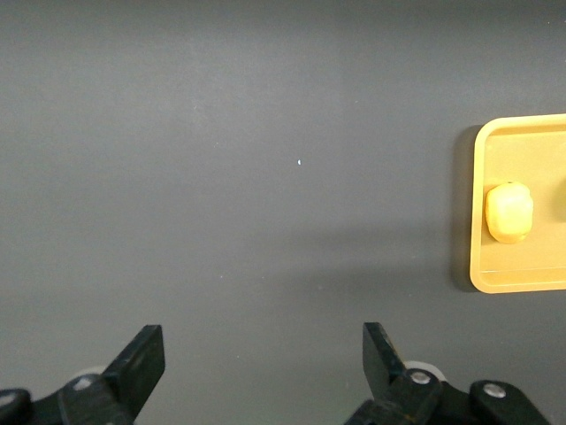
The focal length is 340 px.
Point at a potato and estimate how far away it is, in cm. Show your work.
Pixel: (508, 212)
Edge pixels: (508, 182), (508, 243)
Apparent size = 243 − 182 = 61 px
True size ≈ 8.9 cm
Distance = focal length × true size / apparent size = 340 × 8.9 / 61 = 49.6 cm
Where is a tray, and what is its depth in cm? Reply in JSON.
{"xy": [522, 278], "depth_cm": 53.5}
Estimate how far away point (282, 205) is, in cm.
52.7
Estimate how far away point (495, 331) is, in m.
0.557
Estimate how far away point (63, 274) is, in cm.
54.6
